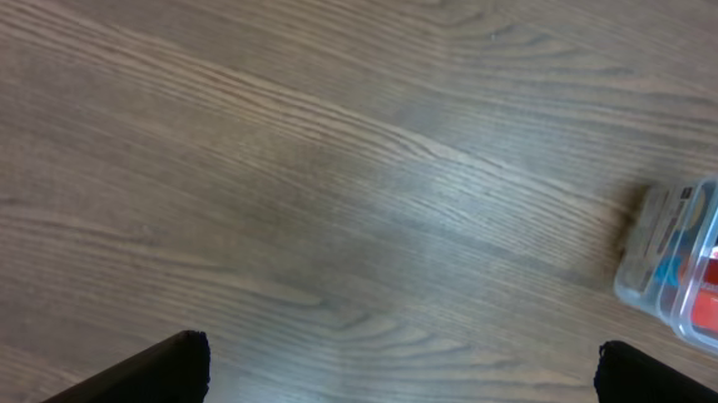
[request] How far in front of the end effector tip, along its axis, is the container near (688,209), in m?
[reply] 0.195 m along the approach axis.
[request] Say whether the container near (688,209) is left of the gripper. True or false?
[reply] False
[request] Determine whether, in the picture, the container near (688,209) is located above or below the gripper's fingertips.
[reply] The container near (688,209) appears above the gripper's fingertips in the picture.
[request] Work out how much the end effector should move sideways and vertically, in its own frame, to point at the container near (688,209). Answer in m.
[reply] It's 0.210 m to the right and 0.056 m down.
